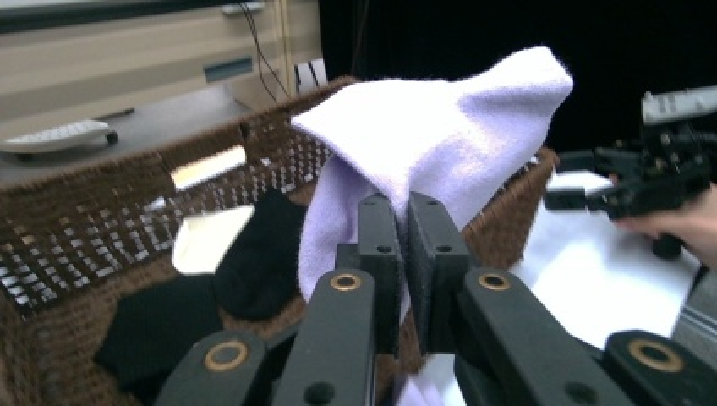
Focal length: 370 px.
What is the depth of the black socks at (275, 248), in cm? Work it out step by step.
Physical span ≈ 12.3 cm
Opposite edges: (235, 317), (302, 205)
Span in the image = √((302 − 235)² + (317 − 205)²) = 131 px
Depth = focal length × physical span ÷ span in the image = 370 × 12.3 ÷ 131 = 34.7 cm
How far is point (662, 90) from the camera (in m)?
0.985
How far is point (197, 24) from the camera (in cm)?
138.3
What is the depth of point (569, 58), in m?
1.125
